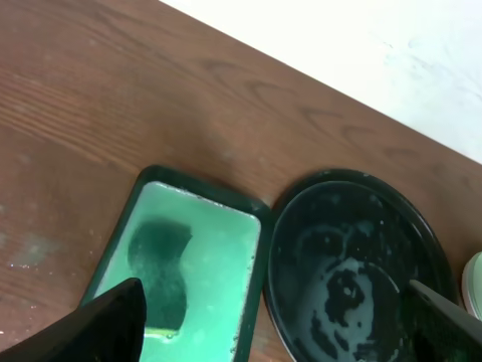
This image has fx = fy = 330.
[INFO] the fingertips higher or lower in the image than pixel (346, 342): higher
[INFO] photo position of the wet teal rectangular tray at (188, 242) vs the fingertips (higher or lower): higher
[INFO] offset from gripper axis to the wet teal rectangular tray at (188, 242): 11 centimeters left, then 18 centimeters down
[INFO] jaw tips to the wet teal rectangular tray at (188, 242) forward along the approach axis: 27 centimeters
